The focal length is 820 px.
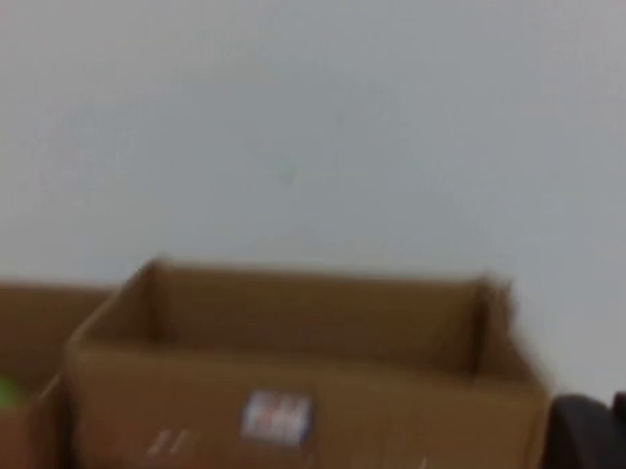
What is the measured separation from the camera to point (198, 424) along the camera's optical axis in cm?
48.6

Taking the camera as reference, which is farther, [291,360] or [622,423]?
[291,360]

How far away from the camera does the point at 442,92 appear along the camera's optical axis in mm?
599

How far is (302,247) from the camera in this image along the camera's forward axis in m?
0.648

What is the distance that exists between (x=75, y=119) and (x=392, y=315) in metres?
0.289

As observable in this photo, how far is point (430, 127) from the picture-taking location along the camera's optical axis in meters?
0.608

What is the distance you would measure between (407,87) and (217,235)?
187 mm

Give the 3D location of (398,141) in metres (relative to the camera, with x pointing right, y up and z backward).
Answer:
(0.064, 0.070, -0.613)

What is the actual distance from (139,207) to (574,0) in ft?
1.160

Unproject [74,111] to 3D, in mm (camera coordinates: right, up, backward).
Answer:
(-185, 96, -628)

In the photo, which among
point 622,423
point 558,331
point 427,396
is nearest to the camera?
point 622,423

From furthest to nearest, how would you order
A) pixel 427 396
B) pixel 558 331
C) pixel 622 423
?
pixel 558 331, pixel 427 396, pixel 622 423

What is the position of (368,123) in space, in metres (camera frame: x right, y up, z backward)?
(0.041, 0.083, -0.611)

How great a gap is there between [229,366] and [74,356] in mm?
94

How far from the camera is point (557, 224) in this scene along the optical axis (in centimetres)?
62.3

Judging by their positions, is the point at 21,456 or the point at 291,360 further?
the point at 291,360

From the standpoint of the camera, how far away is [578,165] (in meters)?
0.608

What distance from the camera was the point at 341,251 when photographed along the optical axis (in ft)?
2.121

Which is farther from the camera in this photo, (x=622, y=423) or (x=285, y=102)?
(x=285, y=102)

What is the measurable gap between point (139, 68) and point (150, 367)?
0.813ft

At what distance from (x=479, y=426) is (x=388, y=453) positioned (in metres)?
0.054

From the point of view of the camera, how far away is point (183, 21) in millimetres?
600

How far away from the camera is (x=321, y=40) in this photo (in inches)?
23.47
